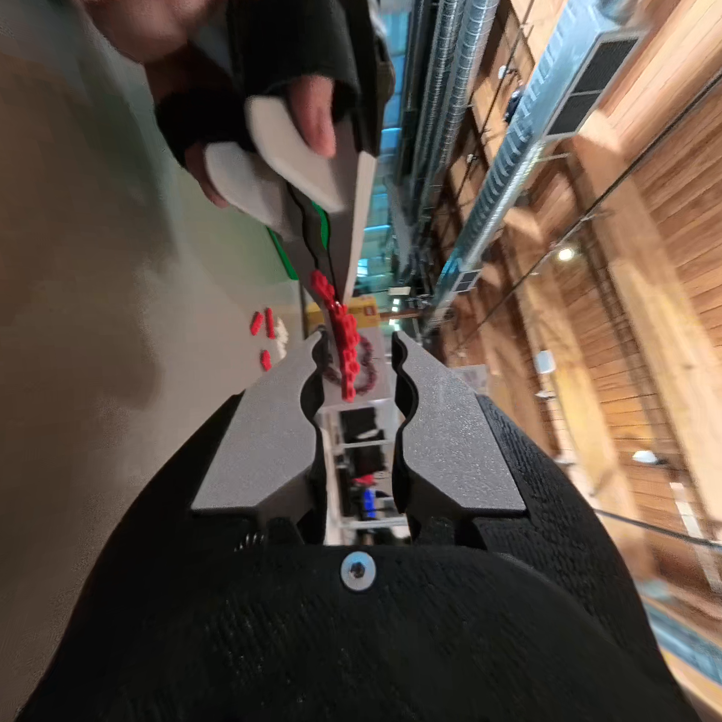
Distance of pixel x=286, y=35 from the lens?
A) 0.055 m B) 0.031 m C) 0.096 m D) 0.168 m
C
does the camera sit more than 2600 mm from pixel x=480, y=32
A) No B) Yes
B
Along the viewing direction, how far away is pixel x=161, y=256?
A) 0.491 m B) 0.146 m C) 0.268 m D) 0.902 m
B
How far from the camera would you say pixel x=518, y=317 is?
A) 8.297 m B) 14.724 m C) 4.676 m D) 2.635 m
C
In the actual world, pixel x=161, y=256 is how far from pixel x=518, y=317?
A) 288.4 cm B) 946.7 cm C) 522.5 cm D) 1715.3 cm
C
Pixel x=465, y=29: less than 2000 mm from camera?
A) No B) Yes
A
